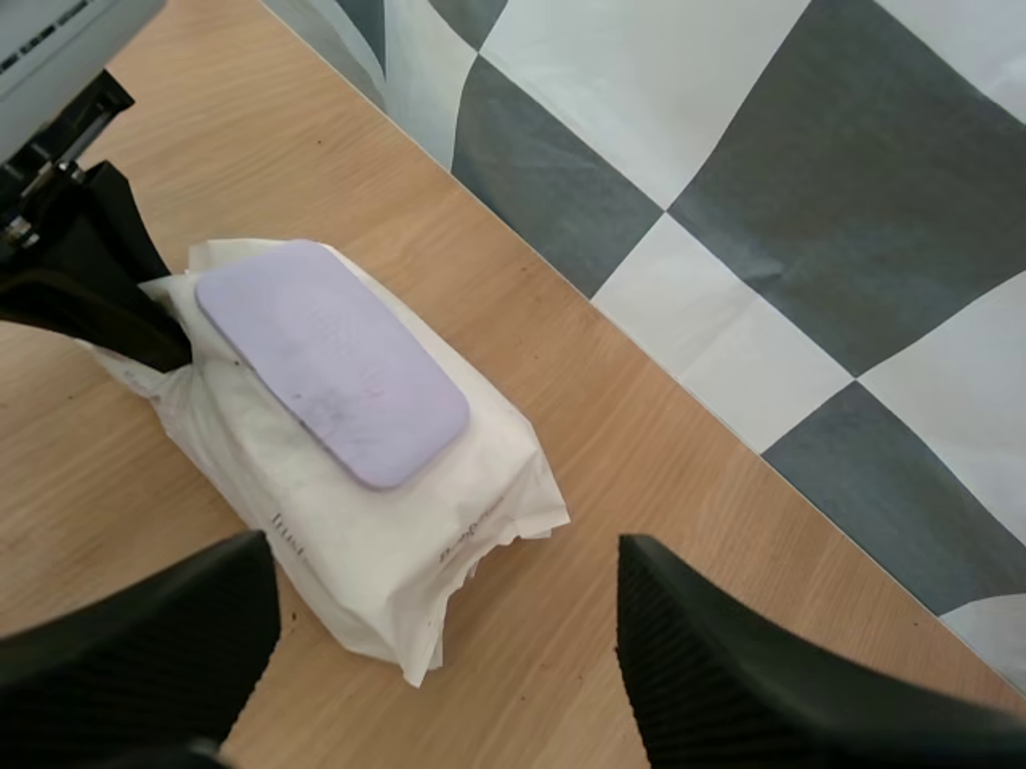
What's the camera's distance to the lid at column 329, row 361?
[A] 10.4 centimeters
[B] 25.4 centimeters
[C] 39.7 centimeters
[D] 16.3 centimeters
B
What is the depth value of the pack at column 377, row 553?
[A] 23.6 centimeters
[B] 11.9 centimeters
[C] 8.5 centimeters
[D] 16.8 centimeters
A
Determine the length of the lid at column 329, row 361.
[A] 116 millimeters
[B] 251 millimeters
A
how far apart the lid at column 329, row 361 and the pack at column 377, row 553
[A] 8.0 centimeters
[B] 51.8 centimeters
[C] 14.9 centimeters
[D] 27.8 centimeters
A
